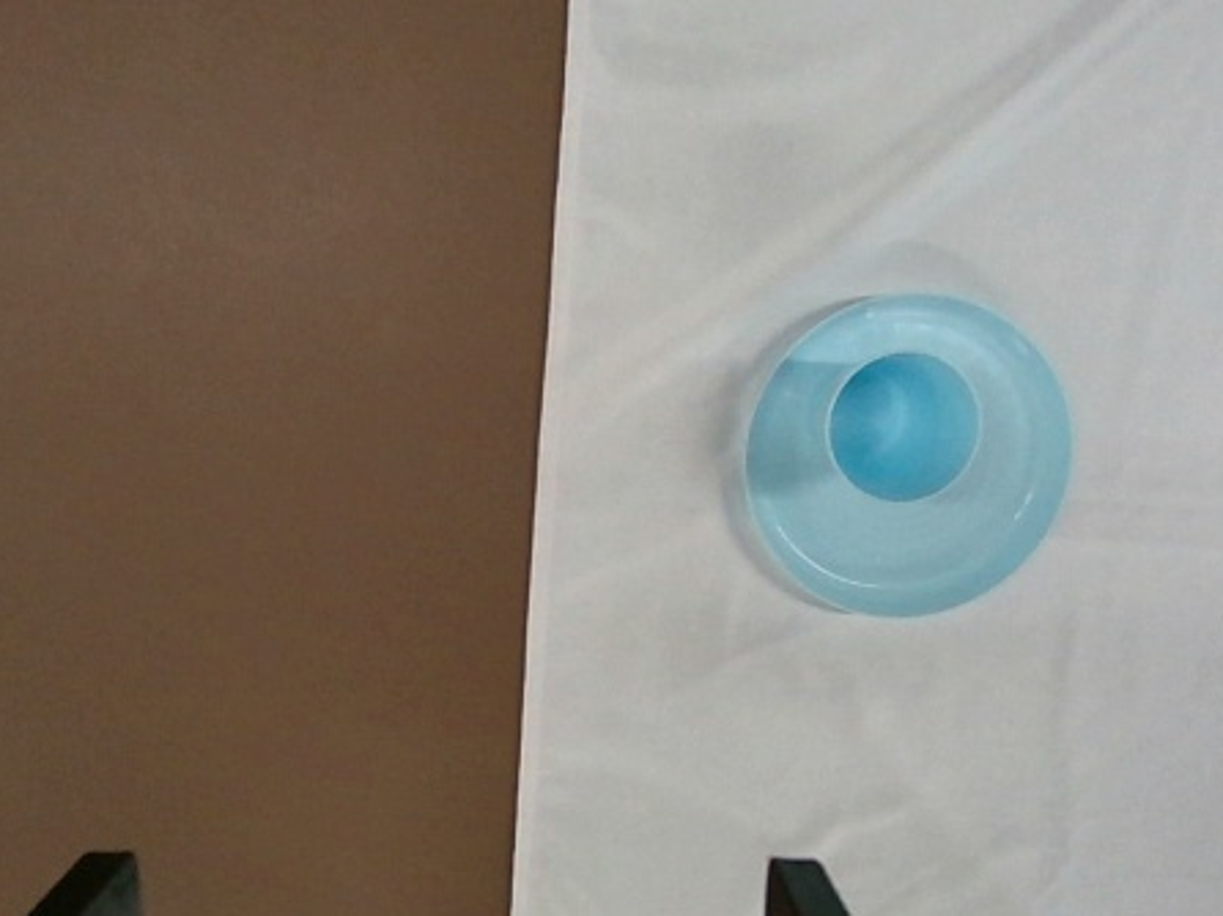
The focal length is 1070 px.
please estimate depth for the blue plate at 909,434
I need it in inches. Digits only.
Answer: 23.7
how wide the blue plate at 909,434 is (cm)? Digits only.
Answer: 18.5
